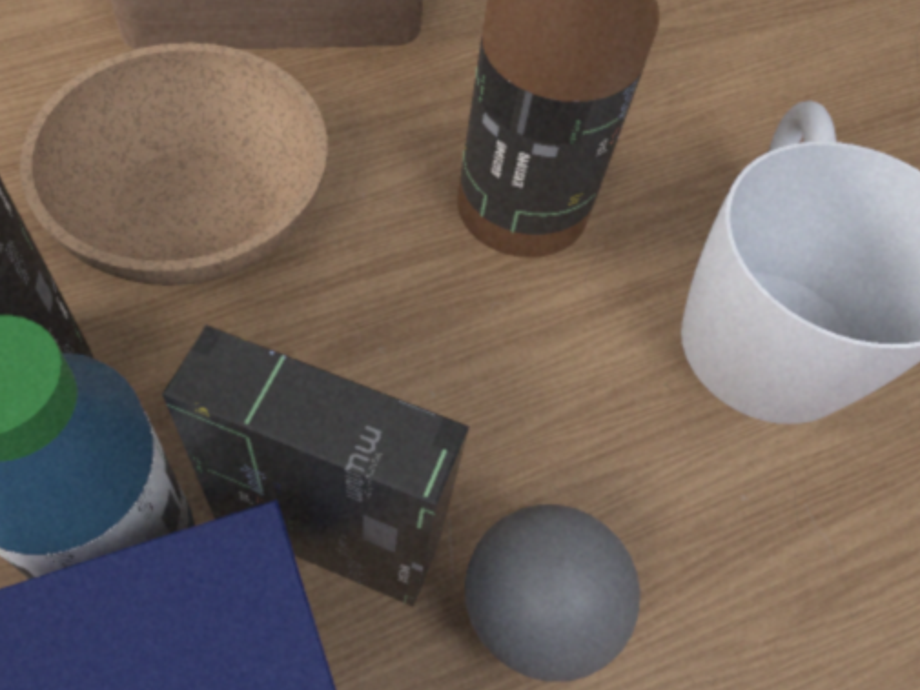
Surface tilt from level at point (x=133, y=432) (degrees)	61°
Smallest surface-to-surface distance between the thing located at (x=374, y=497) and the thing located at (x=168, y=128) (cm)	6.1 centimetres
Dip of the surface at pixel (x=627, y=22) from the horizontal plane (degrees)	62°
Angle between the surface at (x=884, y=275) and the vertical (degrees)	7°
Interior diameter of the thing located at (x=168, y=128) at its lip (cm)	10.5 centimetres
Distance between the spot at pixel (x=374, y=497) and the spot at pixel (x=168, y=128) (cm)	22.2 centimetres
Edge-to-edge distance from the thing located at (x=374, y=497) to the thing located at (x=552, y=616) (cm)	1.1 centimetres
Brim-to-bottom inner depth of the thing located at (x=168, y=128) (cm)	3.3 centimetres
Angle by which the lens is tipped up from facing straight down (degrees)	31°
